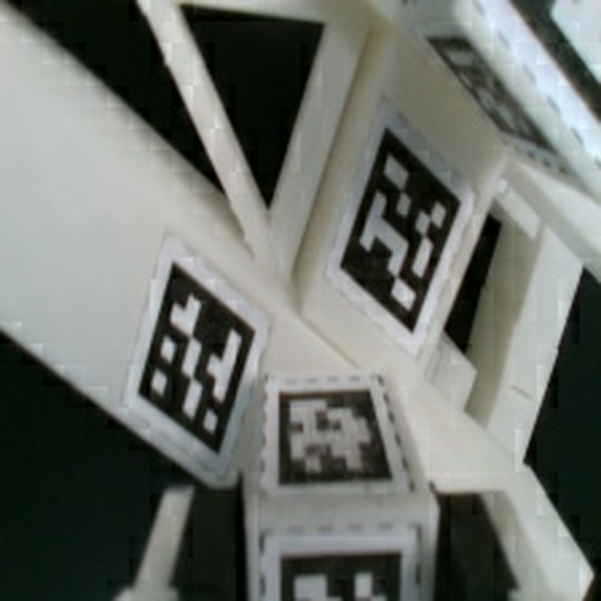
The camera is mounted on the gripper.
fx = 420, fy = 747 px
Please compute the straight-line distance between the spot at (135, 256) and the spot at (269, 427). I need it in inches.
They're about 1.5 in apart.

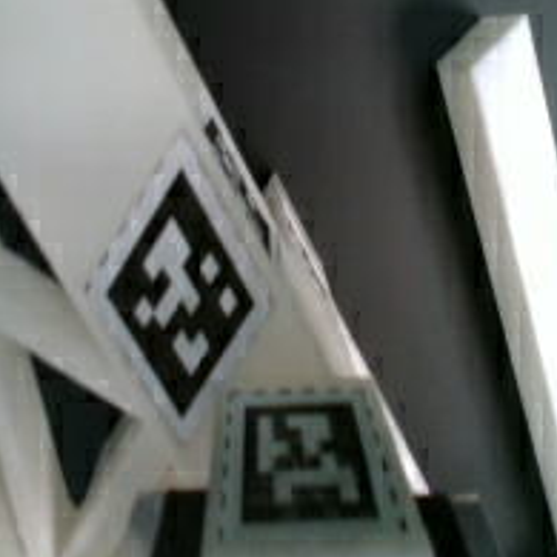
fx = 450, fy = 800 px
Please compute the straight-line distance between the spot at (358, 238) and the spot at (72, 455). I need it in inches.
They're about 5.3 in apart.

